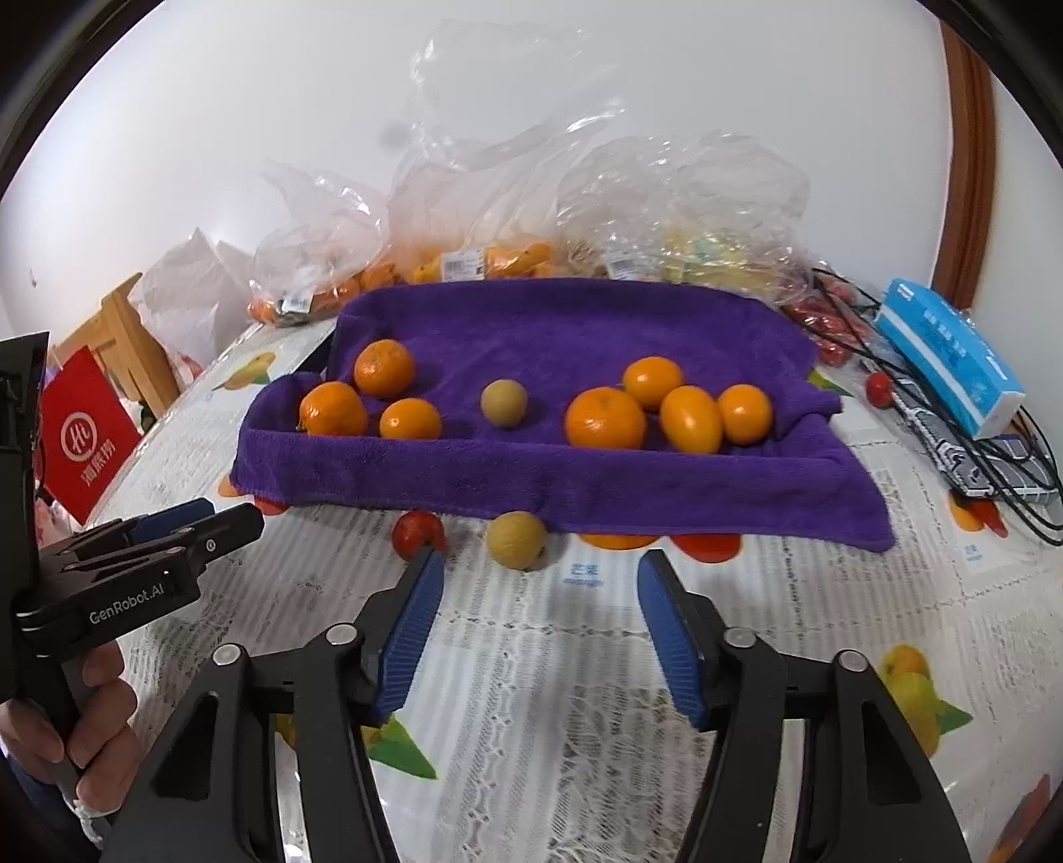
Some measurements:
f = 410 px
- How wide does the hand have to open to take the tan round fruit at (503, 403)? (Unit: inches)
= 1.0
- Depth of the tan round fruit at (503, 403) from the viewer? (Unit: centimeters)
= 22.3
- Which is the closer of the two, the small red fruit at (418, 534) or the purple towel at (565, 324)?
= small red fruit
